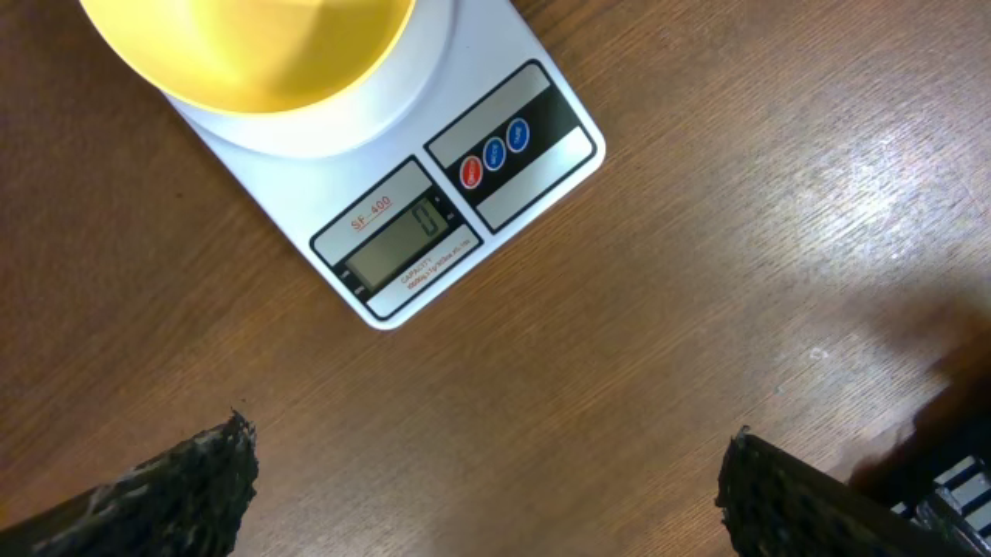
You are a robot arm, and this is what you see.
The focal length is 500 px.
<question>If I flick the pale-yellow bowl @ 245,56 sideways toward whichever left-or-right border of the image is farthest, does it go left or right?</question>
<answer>right</answer>
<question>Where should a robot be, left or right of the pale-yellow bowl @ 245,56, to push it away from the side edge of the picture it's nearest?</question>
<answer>left</answer>
